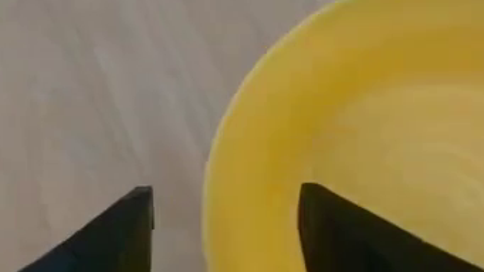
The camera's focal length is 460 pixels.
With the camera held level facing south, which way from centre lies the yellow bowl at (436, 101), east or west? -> west
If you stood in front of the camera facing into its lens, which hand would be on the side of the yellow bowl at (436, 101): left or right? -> left
